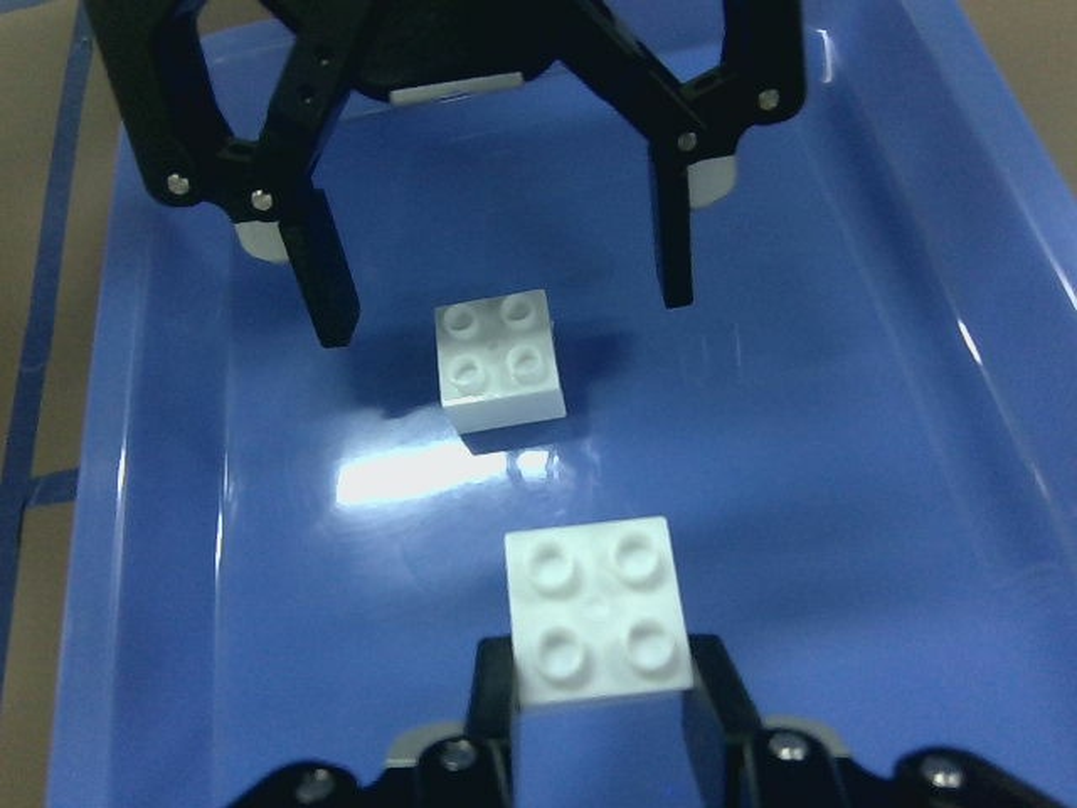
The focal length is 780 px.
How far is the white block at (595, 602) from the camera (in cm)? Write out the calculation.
Real span ≈ 2.9 cm
Endpoints: (587, 525), (606, 696)
Apparent span = sqrt((606 - 587)^2 + (696 - 525)^2) = 172 px
Depth = focal length * real span / apparent span = 780 * 2.9 / 172 = 13.2 cm
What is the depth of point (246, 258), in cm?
25.2
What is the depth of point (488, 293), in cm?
23.6
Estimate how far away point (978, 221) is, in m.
0.215
